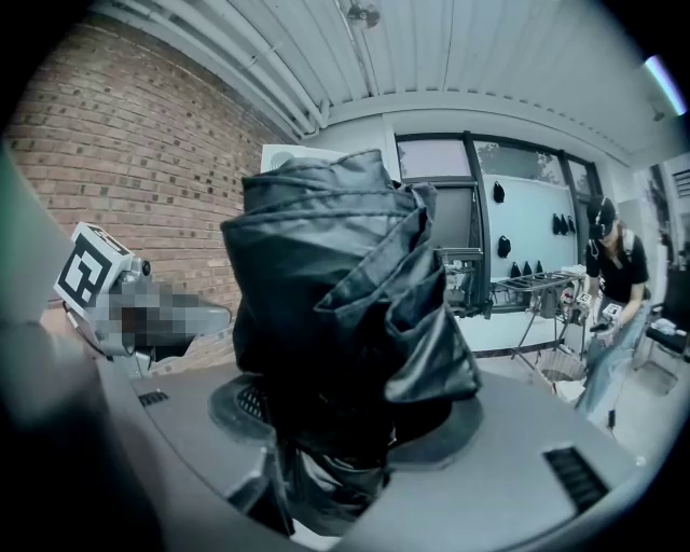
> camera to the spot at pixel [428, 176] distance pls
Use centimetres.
159.0 centimetres
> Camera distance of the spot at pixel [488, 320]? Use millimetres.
1351 millimetres
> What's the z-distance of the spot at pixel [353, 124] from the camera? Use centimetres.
147.8 centimetres
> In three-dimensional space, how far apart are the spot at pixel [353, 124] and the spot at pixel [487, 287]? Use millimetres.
2363 millimetres
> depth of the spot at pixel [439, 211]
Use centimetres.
162.7 centimetres
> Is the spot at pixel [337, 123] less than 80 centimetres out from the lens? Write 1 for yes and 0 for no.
0
